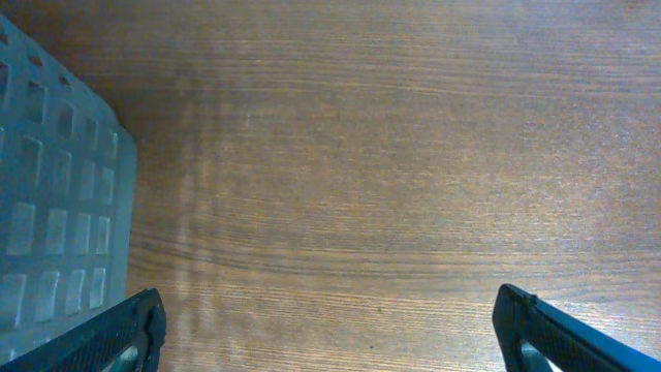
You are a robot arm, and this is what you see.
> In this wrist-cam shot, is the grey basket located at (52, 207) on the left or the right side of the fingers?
left
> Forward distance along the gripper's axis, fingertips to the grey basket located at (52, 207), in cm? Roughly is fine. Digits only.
10
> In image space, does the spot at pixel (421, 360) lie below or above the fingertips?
below
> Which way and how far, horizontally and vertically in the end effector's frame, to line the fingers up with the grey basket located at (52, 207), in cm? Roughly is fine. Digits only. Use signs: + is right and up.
[-17, -3]
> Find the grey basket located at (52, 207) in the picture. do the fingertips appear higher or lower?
lower
